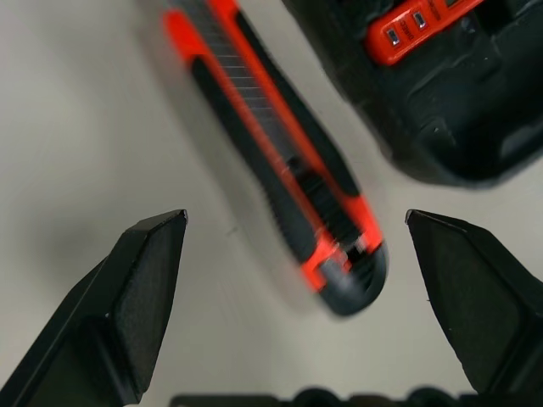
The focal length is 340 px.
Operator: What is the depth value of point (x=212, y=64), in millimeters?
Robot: 101
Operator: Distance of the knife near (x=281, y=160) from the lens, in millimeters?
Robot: 104
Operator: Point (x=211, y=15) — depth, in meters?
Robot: 0.100
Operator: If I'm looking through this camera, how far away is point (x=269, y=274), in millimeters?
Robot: 119
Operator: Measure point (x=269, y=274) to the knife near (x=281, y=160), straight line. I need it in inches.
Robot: 1.6
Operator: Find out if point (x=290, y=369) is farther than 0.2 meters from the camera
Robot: no
